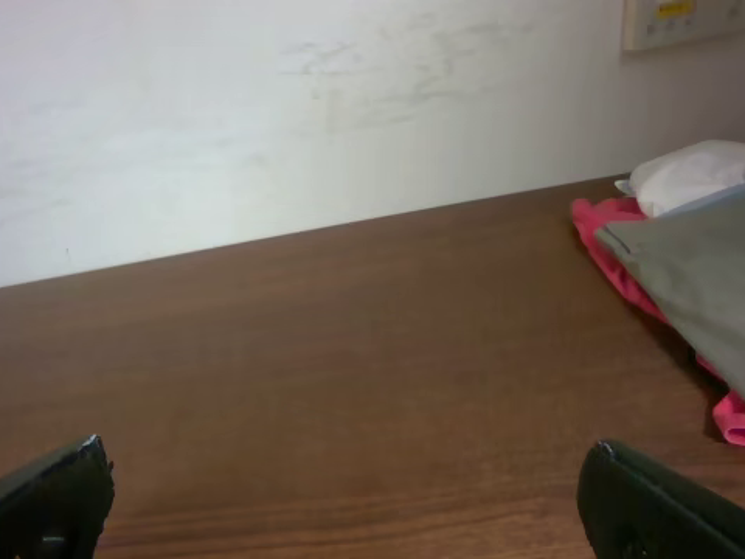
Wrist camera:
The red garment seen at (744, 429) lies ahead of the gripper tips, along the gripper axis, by 14.1 cm.
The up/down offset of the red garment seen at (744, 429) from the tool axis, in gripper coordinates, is 11.5 cm down.
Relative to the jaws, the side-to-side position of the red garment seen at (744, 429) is 21.5 cm to the right.
